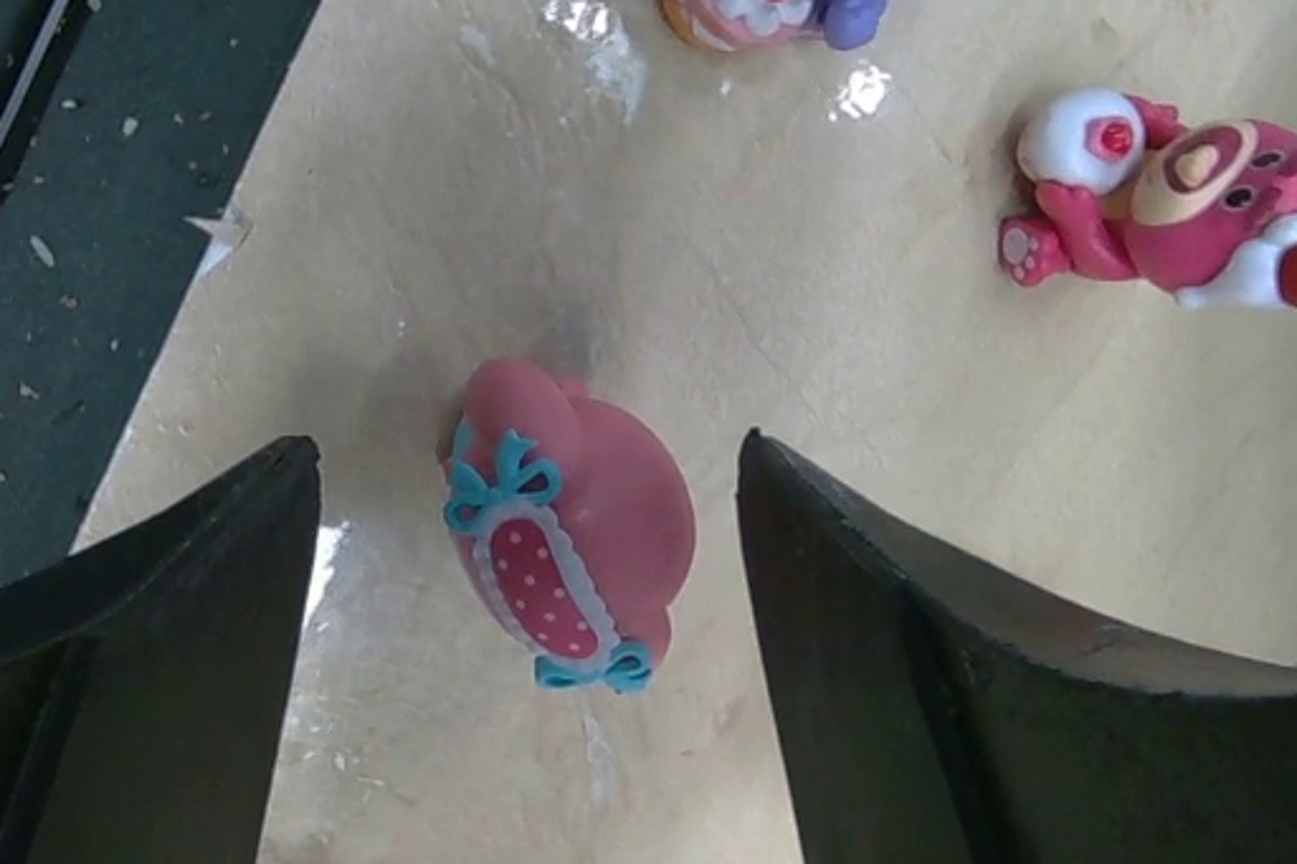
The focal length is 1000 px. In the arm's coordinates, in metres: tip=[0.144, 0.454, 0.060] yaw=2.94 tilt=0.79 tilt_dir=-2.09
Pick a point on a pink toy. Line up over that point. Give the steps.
Pink toy: pixel (568, 510)
Spot straight below the gripper: (525, 457)
Gap right in the image: about 0.004 m
Gap up in the image: about -0.006 m
Image right, in the arm's axes = (cos(yaw), sin(yaw)) = (cos(2.94), sin(2.94)) = (-0.980, 0.200)
Image up, in the arm's axes = (-sin(yaw), cos(yaw)) = (-0.200, -0.980)
Move = gap right * image right + gap up * image up = 0.004 * (-0.980, 0.200) + (-0.006) * (-0.200, -0.980) = (-0.003, 0.007) m
New position = tip + move = (0.144, 0.454) + (-0.003, 0.007) = (0.141, 0.461) m
Length of the move = sqrt((-0.003)^2 + 0.007^2) = 0.008 m
Lined up already (within 0.02 m)? 0.008 < 0.02, so yes
